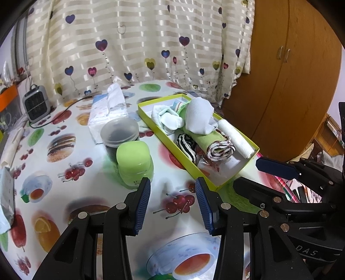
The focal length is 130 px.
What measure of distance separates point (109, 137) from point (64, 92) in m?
0.559

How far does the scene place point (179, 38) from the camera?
0.579 meters

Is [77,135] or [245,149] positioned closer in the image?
[245,149]

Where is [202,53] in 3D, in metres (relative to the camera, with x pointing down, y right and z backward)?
(-0.595, 0.196, -0.679)

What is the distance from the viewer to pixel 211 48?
672 millimetres

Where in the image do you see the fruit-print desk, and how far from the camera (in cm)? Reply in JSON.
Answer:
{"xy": [64, 134], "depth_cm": 28.1}

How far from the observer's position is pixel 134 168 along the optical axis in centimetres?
16.7

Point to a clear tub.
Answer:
[120,134]

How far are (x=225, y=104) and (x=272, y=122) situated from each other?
456 mm

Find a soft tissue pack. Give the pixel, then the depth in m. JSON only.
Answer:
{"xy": [107, 112], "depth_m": 0.234}

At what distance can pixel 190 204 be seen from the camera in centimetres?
19.3

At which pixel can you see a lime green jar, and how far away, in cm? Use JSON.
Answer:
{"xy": [135, 166], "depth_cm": 16.7}

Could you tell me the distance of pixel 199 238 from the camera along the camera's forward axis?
153mm

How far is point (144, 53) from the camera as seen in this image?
0.564 meters

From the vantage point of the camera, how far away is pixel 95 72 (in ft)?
1.637

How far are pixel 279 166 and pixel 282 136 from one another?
0.849 meters

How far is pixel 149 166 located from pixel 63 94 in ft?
2.106

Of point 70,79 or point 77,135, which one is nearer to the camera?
point 77,135

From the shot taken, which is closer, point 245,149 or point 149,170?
point 149,170

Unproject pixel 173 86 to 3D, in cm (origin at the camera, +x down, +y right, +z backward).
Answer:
(-25.4, 0.3, -51.8)

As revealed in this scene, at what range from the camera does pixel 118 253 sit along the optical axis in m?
0.042
